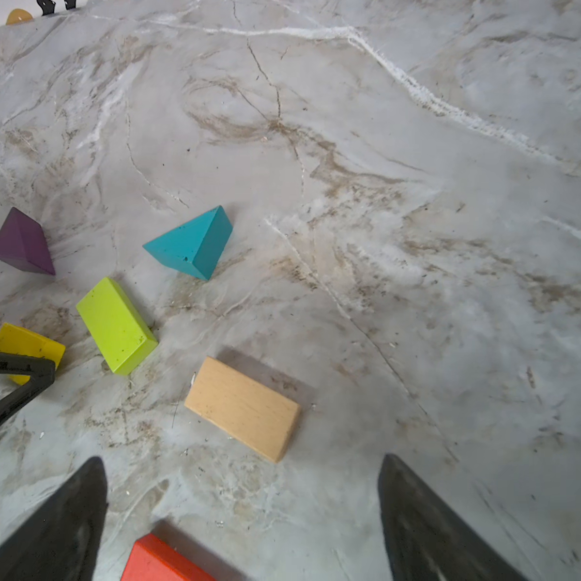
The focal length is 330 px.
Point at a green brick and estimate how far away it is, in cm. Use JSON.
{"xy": [126, 342], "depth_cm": 20.6}
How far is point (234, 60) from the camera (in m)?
0.292
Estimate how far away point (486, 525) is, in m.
0.144
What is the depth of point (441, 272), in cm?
18.4
